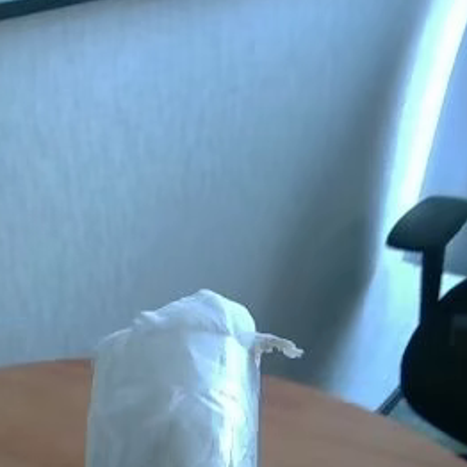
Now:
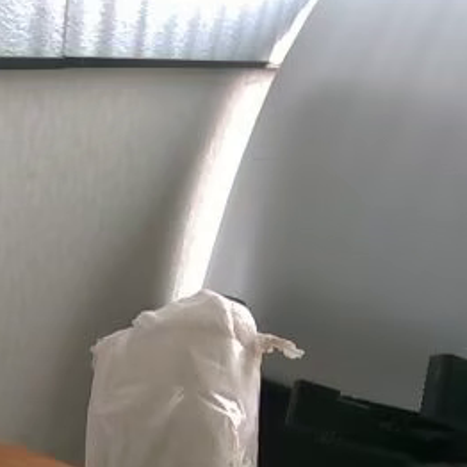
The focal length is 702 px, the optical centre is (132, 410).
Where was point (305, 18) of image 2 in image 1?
out of view
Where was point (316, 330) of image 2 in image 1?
out of view
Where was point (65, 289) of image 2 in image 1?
[272, 208]
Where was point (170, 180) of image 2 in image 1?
[380, 74]
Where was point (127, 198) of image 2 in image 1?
[333, 101]
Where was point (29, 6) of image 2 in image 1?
out of view
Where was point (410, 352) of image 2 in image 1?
out of view
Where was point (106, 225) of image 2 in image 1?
[312, 134]
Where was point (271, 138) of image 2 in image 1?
out of view
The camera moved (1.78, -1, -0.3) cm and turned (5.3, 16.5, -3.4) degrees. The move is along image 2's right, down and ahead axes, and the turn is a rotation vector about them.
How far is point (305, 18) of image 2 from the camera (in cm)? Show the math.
Match in image 1: out of view, so can't triangulate
Depth: about 115.4 cm
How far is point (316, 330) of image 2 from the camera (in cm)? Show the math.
Match in image 1: out of view, so can't triangulate
Depth: about 128.5 cm
